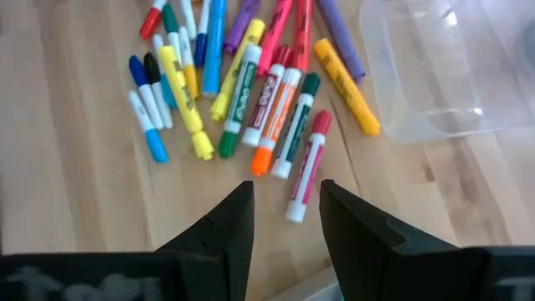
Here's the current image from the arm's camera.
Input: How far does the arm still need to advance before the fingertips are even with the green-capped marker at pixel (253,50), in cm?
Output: 20.6
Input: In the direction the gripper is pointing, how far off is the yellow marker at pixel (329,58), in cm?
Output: 22.2
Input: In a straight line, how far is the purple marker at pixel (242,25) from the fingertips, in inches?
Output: 9.9
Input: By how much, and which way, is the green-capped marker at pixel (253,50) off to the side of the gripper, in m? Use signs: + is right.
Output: -0.024
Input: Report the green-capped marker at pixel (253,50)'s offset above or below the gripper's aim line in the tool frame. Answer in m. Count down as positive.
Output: -0.051
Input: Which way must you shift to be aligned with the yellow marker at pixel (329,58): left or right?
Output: right
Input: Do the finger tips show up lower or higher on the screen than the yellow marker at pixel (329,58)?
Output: lower
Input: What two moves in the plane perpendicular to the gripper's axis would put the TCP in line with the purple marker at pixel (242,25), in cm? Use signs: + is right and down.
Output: (-3.7, -7.7)
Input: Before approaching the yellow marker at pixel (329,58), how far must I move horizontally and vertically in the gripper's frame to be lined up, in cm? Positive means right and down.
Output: (6.0, -4.2)
